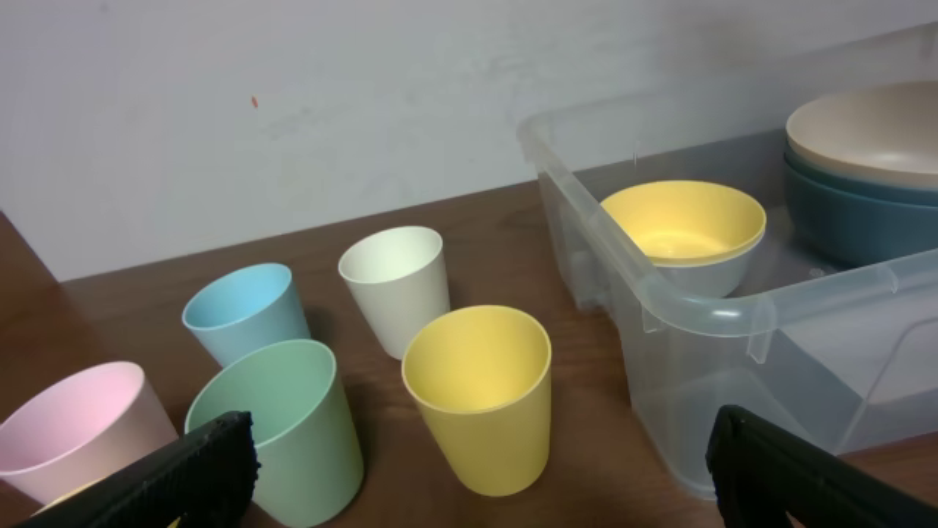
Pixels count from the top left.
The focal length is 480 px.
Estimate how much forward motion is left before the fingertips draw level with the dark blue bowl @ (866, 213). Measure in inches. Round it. Around 8 in.
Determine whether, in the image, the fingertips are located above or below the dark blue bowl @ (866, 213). Below.
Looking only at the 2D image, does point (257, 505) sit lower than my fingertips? Yes.
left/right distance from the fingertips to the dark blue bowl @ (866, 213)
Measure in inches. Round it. Right by 10 in.
